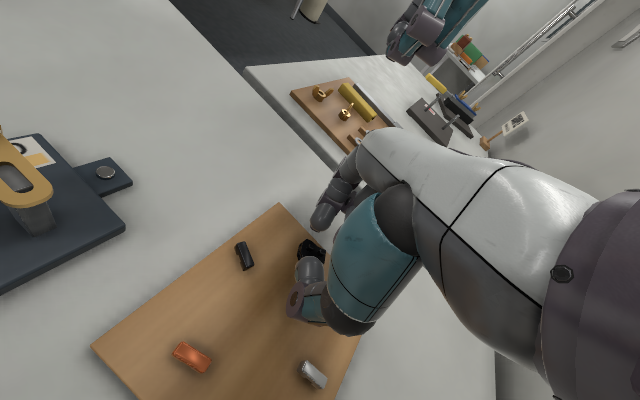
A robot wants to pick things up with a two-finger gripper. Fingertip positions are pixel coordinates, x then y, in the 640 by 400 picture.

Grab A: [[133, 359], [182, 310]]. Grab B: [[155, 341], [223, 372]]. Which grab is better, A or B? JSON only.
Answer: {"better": "B", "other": "misses"}

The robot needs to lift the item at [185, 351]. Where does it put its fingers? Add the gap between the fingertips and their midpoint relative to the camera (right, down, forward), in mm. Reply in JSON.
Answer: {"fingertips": [[168, 390], [208, 331]], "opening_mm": 30, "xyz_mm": [-71, 87, 135]}

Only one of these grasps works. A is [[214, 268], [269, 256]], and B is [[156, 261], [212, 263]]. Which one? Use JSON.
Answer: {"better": "A", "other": "misses"}

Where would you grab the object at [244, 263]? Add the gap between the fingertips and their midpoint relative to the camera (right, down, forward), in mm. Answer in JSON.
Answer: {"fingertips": [[222, 264], [260, 251]], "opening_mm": 30, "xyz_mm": [-56, 42, 181]}

